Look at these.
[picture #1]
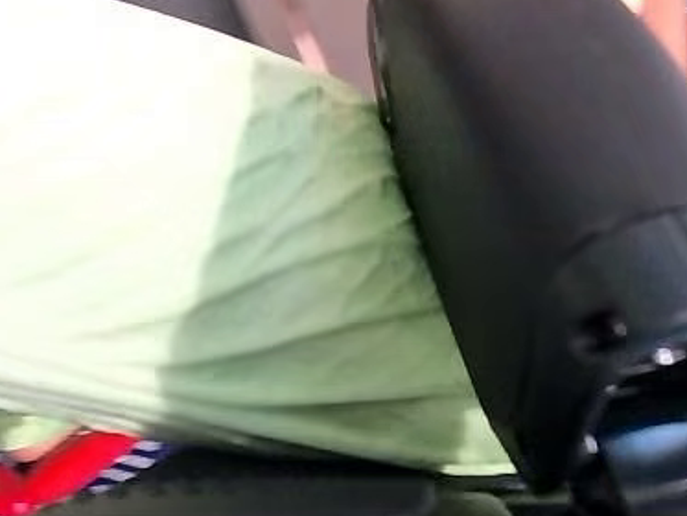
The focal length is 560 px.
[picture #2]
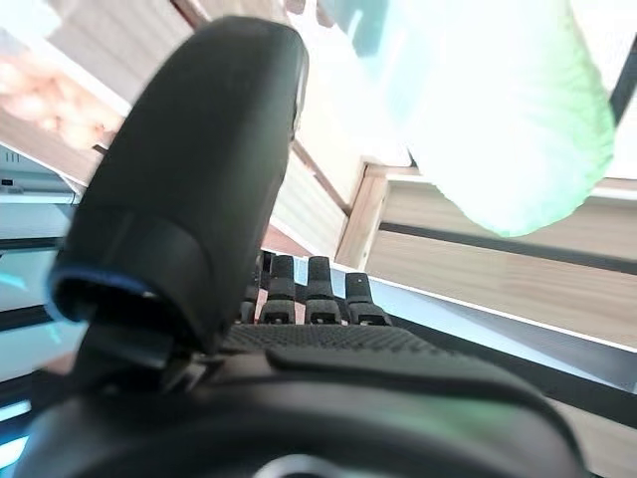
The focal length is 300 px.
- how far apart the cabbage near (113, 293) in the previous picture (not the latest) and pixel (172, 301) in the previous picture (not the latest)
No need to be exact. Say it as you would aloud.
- nine millimetres
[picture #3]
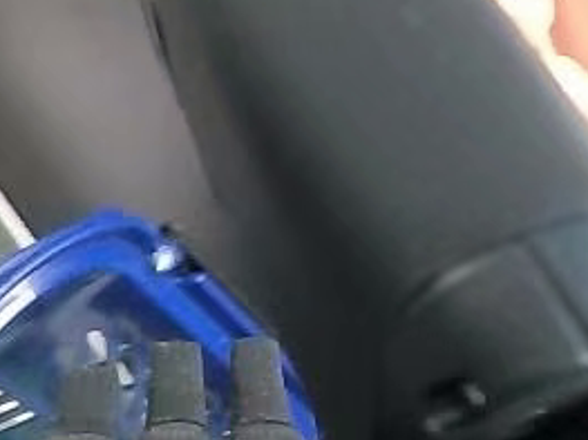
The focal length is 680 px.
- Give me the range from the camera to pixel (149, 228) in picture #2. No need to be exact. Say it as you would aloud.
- fifty-three millimetres
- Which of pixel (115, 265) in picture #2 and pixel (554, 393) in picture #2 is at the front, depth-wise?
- pixel (115, 265) in picture #2
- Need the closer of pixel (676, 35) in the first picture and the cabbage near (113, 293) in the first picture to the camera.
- the cabbage near (113, 293) in the first picture
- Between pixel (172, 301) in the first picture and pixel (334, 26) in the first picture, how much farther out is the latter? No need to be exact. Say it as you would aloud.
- one hundred seventy-three millimetres
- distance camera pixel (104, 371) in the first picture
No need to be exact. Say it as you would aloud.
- eighty-six millimetres
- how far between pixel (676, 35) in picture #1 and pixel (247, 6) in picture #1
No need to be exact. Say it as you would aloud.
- three hundred fifty-eight millimetres
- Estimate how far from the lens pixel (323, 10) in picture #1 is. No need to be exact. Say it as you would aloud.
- two hundred fifty-nine millimetres
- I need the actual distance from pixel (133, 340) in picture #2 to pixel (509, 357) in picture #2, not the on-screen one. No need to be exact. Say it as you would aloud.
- three hundred fifty-four millimetres
